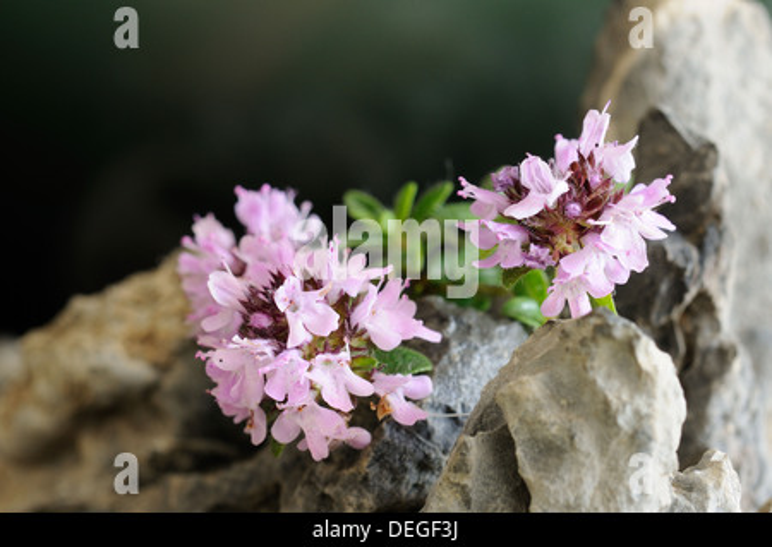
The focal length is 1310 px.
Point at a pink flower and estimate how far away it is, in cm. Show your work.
Location: (289, 319)
Endpoints: (237, 189), (354, 446)
Size in pixels = sqrt((354 - 237)**2 + (446 - 189)**2) = 282 px
Real size ~ 2.4 cm
Distance from the camera = focal length * real size / size in pixels = 1310 * 2.4 / 282 = 11.1 cm
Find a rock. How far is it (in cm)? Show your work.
Location: (393, 441)
Endpoints: (280, 510), (510, 321)
Size in pixels = sqrt((510 - 280)**2 + (510 - 321)**2) = 298 px
Real size ~ 2.8 cm
Distance from the camera = focal length * real size / size in pixels = 1310 * 2.8 / 298 = 12.3 cm
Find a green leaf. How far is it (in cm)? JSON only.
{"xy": [404, 360], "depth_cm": 11.6}
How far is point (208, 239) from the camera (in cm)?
12.8
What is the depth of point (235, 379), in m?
0.112
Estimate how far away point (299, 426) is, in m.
0.113
